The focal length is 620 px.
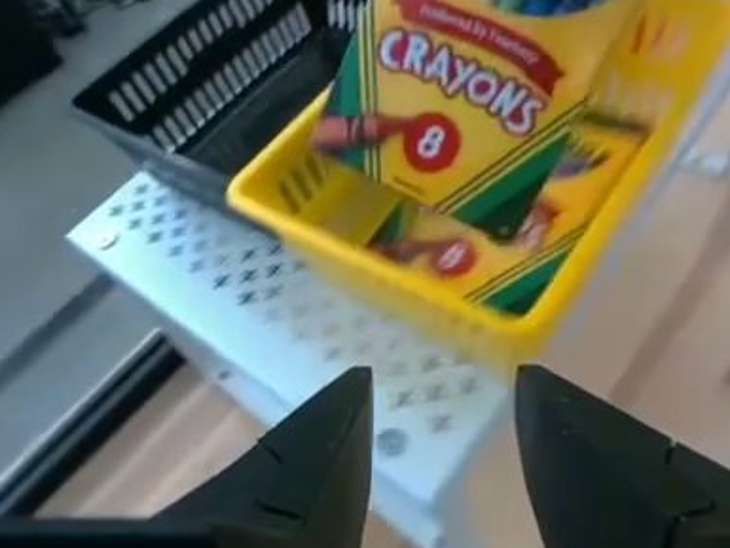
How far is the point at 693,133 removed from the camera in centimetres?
24.6

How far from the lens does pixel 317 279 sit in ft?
0.797

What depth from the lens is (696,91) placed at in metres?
0.179

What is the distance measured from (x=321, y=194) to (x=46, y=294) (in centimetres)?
173.7

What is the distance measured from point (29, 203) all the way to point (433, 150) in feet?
7.052

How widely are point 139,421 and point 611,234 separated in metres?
0.323

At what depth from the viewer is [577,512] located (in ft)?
0.257

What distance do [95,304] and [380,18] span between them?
1.661 meters

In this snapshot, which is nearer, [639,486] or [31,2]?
[639,486]

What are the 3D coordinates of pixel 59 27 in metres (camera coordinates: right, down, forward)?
(-1.236, -1.001, 2.544)

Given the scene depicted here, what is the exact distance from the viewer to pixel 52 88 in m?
2.418

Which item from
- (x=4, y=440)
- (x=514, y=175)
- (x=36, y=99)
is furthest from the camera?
(x=36, y=99)

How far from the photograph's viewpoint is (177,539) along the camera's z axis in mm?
35

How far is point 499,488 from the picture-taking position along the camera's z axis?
312 millimetres

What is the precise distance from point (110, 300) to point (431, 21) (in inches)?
64.85

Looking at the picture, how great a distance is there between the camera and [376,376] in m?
0.212

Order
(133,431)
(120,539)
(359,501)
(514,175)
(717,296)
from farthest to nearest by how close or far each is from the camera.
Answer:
(133,431), (717,296), (514,175), (359,501), (120,539)

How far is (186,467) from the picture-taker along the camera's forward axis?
1.187 feet

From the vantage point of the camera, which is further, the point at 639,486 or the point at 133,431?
the point at 133,431

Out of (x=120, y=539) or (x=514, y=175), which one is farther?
(x=514, y=175)

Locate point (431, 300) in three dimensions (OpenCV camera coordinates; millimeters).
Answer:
(17, 7, 160)

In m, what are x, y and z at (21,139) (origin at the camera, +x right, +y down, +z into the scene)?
(-1.228, -0.483, 2.251)

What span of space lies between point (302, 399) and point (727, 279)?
274 millimetres
